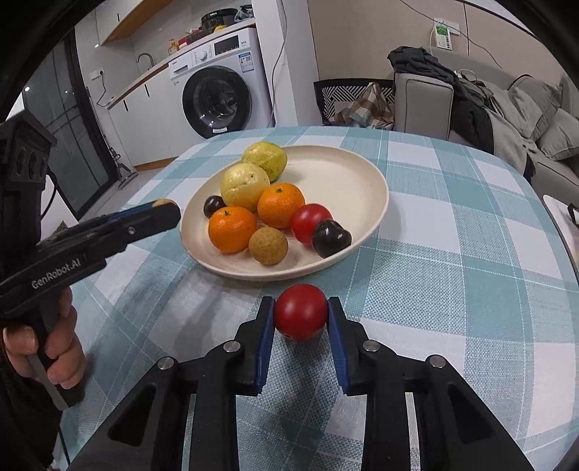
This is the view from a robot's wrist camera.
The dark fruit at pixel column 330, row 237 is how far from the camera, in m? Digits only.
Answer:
0.14
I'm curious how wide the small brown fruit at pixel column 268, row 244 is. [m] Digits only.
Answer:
0.03
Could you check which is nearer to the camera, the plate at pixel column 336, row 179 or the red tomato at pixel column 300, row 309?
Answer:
red tomato
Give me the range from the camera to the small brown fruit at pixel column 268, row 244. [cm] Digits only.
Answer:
15
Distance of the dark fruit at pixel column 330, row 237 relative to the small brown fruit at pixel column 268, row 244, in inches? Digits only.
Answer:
2
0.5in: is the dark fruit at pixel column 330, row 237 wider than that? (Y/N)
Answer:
Y.
